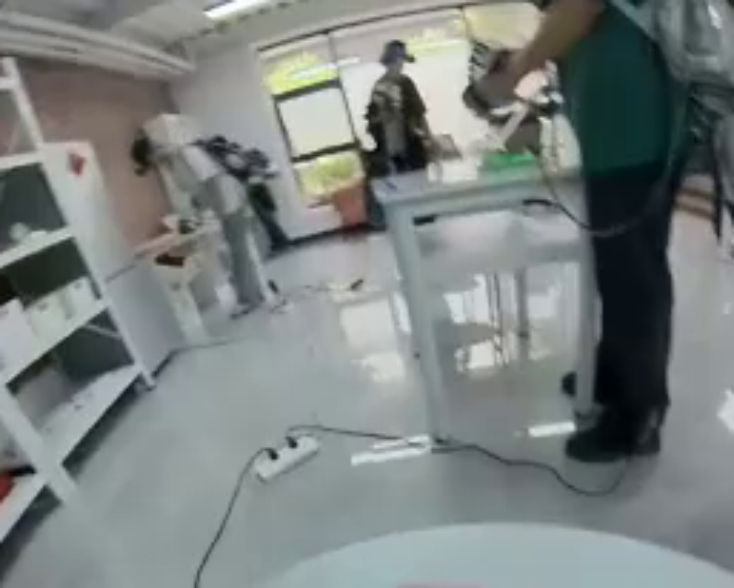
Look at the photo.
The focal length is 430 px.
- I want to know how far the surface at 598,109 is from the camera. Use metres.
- 0.978 metres.
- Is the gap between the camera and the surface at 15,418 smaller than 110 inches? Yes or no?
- Yes.
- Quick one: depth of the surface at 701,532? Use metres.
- 0.796 metres.
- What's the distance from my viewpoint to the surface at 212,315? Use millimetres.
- 3421 millimetres.
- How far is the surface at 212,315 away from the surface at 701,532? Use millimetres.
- 3368 millimetres.
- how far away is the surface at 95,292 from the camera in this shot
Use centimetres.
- 217.9 centimetres.
